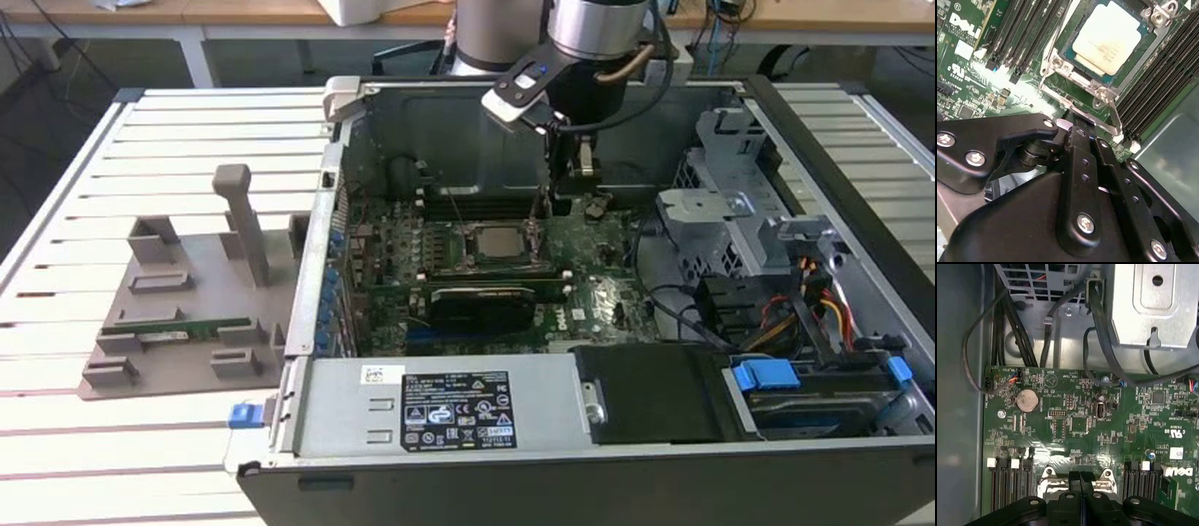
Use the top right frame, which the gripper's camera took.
- closest to lens, point column 1057, row 204 or point column 1155, row 182: point column 1057, row 204
- the cpu at column 1107, row 40 depth estimate (centimetres): 17
- lens-to-point column 1130, row 121 distance (centimetres): 21
